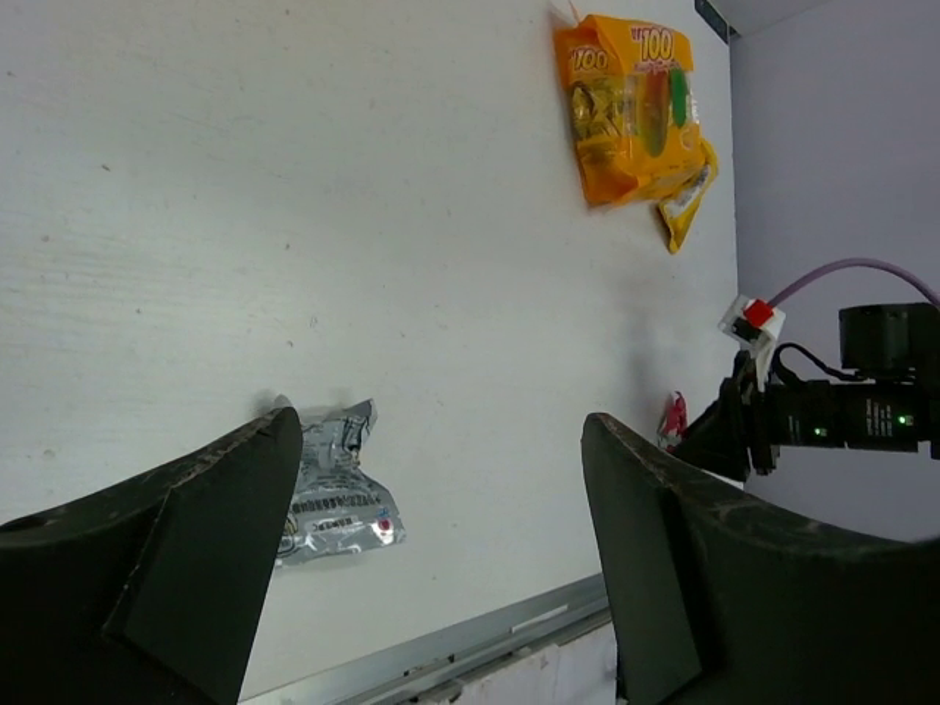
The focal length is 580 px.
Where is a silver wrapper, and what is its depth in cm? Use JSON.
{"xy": [344, 513], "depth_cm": 31.8}
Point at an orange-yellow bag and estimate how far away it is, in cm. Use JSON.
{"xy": [624, 69], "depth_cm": 49.0}
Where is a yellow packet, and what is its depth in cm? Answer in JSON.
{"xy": [677, 209], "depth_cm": 62.1}
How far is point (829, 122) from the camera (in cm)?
76.5
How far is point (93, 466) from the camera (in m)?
0.256
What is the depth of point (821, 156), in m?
0.769
